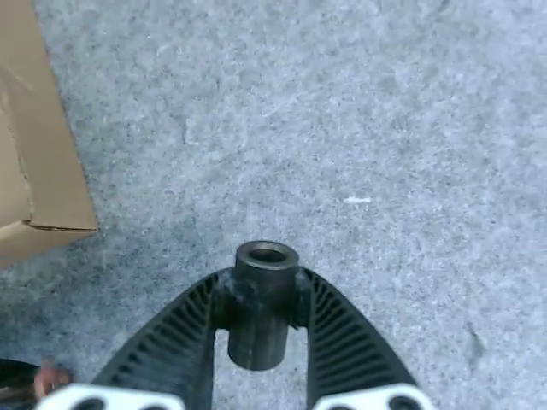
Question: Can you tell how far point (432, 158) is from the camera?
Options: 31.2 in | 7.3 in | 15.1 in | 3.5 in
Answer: 7.3 in

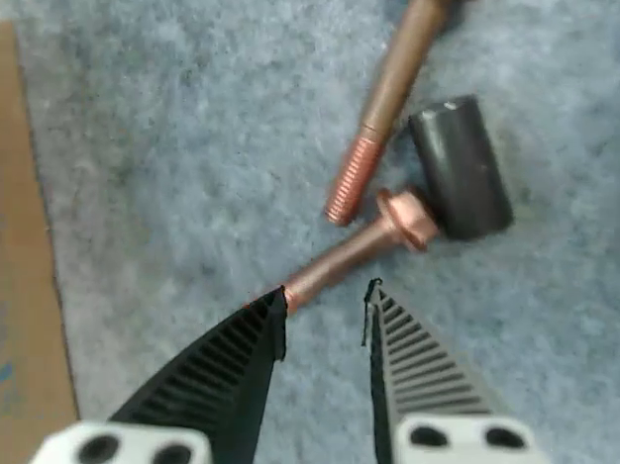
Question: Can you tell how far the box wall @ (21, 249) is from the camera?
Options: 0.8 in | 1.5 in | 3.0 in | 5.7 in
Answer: 5.7 in

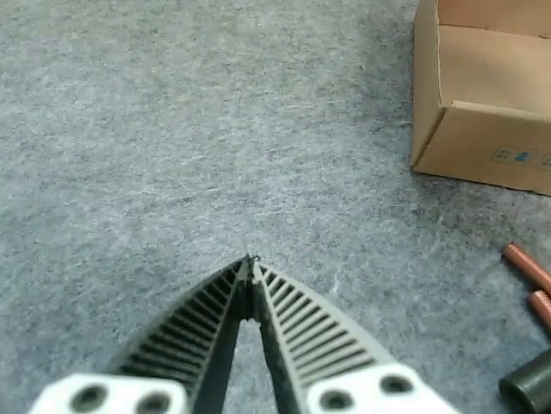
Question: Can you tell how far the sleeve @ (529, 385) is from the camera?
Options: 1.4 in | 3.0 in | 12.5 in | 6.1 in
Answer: 6.1 in

